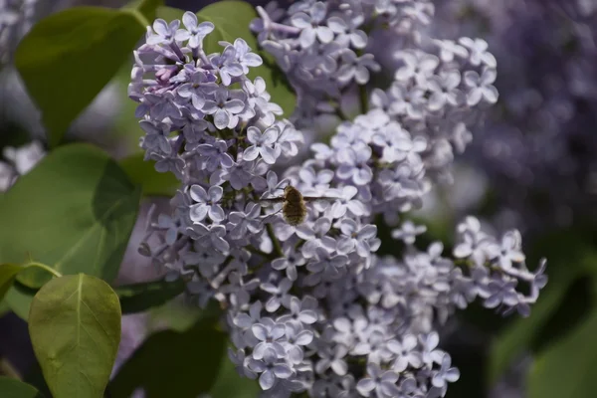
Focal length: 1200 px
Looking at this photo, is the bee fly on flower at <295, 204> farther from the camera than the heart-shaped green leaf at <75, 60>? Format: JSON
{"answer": false}
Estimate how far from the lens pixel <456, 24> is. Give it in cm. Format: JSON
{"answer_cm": 60.8}
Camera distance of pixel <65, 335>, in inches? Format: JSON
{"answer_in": 13.7}
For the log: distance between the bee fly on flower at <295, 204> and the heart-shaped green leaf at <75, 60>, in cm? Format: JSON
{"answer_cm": 10.6}
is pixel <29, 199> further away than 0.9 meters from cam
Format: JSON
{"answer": false}
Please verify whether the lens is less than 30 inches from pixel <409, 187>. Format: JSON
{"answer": true}
